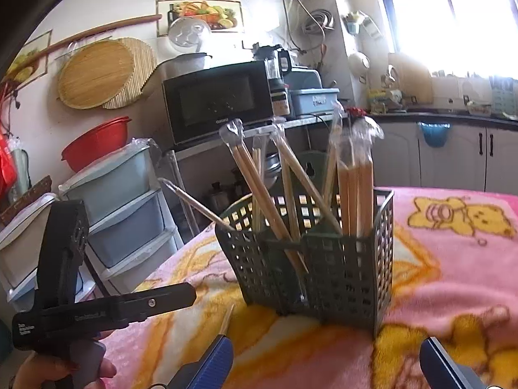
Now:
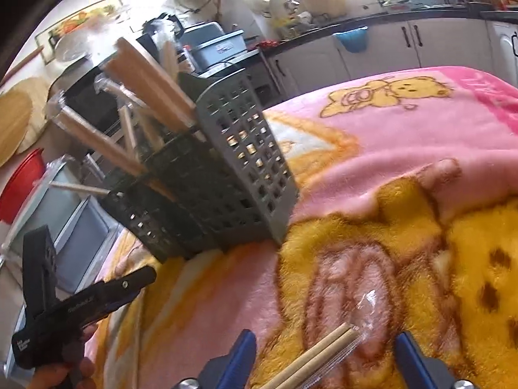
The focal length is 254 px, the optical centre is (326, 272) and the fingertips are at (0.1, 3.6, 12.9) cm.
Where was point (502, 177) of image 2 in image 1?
out of view
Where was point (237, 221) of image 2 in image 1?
[349, 309]
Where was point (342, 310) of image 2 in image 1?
out of view
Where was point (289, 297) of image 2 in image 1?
[380, 379]
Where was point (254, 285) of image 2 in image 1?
[351, 363]
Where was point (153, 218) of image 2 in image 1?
[265, 272]
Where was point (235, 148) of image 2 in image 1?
[379, 260]
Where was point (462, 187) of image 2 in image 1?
[507, 331]
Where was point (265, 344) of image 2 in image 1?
out of view
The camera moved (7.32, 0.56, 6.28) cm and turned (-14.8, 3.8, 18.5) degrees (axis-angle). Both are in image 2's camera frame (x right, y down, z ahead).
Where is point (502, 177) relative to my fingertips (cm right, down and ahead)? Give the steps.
In image 1: out of view, so can't triangulate
Estimated depth ≈ 13.7 cm
Right of the camera ≈ 12.4 cm
Down from the camera ≈ -6.6 cm
From the fingertips = (right, down, depth) − fingertips = (12.4, -6.6, 13.7) − (0.1, 3.6, 12.9) = (12.3, -10.2, 0.8) cm
If I closed now, would that point be between the fingertips? no
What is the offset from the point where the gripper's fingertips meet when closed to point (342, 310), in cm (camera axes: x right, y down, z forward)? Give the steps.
In image 1: out of view, so can't triangulate
Estimated depth ≈ 13.7 cm
Right of the camera = (x − centre x) × depth ÷ focal length = (342 − 326) × 13.7 ÷ 254 = 0.9 cm
Down from the camera = (y − centre y) × depth ÷ focal length = (310 − 272) × 13.7 ÷ 254 = 2.0 cm
From the fingertips = (right, down, depth) − fingertips = (0.9, 2.0, 13.7) − (0.1, 3.6, 12.9) = (0.8, -1.6, 0.8) cm
If I closed now, would that point be between the fingertips? maybe
